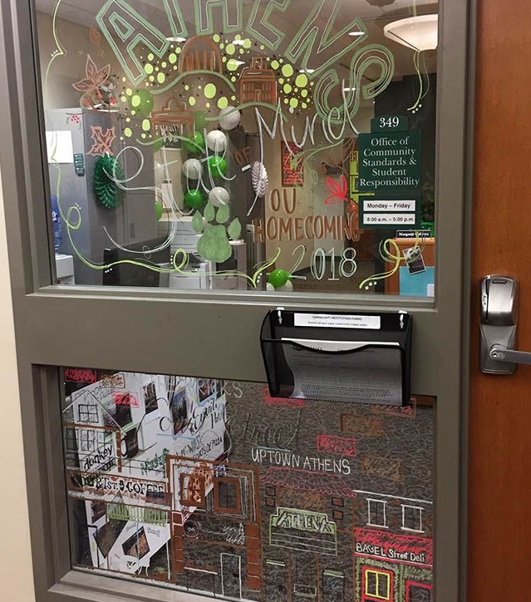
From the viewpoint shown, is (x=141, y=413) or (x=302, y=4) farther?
(x=141, y=413)

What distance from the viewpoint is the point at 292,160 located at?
5.22 ft

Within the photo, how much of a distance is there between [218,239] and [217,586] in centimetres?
98

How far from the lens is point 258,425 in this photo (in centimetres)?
174

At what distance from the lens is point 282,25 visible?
1552 millimetres

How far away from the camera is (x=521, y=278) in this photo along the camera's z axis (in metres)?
1.44

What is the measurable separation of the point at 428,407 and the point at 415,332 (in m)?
0.19

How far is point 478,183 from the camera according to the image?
1.44 m

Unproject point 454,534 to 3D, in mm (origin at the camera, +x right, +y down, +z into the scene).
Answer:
(445, 549, 1550)

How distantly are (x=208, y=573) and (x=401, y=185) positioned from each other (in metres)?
1.20

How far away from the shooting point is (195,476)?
1843 mm

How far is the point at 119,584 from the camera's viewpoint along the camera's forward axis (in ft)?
6.41

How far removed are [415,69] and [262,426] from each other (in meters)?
0.97

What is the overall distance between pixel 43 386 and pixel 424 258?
1.15 metres

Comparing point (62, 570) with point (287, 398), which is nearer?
point (287, 398)

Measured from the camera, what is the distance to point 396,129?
150 centimetres

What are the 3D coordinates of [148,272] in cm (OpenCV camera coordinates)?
(-32, -8, 178)

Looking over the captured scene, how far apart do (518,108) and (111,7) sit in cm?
106

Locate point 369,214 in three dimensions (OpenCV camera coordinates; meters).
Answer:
(0.25, -0.21, 1.55)

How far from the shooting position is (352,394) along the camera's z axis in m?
1.58

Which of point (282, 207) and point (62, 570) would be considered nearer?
point (282, 207)
